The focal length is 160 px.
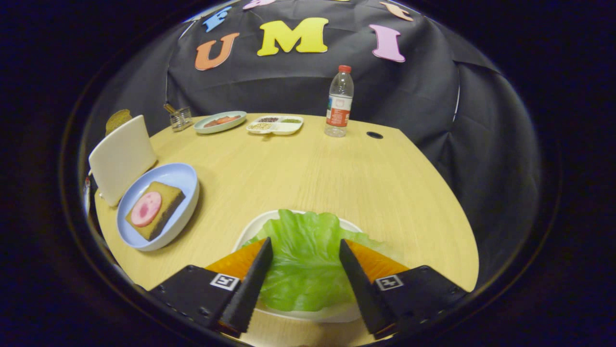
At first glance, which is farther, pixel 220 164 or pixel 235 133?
pixel 235 133

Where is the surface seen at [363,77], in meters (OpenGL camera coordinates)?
(0.239, 0.538, -0.557)

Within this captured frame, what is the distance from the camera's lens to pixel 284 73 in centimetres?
58.4

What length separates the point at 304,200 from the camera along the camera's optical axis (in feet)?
0.749

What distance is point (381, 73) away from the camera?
519 millimetres

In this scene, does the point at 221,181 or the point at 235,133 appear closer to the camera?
the point at 221,181

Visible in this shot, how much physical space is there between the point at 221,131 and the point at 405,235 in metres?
0.621

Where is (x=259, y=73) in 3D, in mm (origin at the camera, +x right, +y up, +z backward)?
(-270, 605, -581)

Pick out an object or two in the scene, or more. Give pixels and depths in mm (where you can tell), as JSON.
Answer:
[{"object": "bread", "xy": [156, 209]}, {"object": "pale wooden table", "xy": [337, 178], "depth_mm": 277}, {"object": "leafy greens", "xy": [303, 255], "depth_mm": 136}, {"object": "blue plate", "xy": [180, 176], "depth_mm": 233}, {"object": "white tray", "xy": [250, 231], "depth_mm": 165}, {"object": "toaster", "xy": [120, 156]}]

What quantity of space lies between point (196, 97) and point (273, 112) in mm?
578

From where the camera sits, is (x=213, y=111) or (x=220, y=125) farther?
(x=213, y=111)

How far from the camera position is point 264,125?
1.497ft

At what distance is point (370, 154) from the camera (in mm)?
355

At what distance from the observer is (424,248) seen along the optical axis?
14.6 cm

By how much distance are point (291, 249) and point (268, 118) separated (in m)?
0.513

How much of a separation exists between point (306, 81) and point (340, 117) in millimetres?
414

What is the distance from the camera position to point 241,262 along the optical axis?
8.9cm

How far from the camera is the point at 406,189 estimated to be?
252 millimetres
